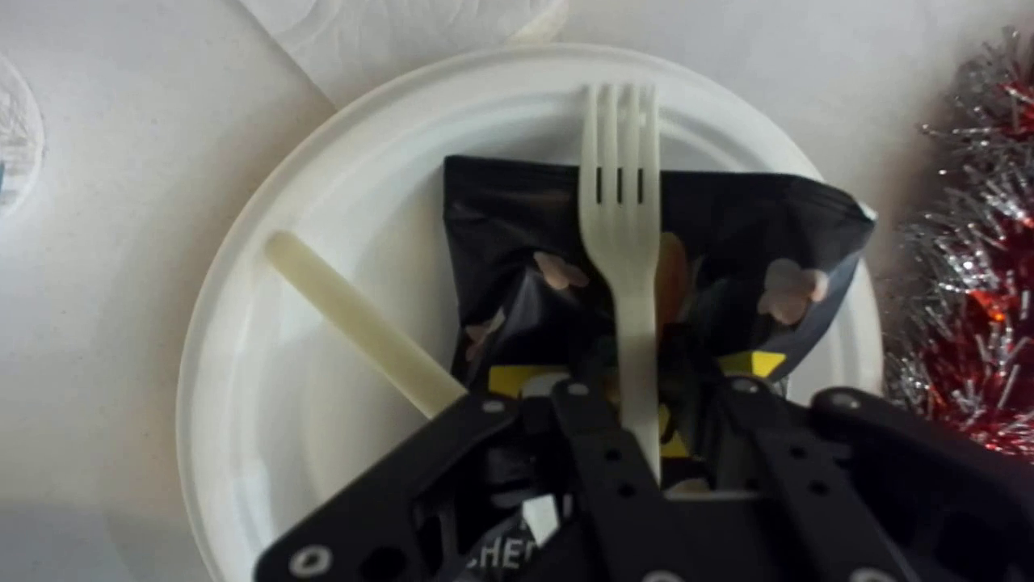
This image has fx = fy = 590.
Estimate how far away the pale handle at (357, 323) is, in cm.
14.0
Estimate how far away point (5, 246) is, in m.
0.160
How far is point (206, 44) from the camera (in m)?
0.164
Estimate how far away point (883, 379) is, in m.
0.214
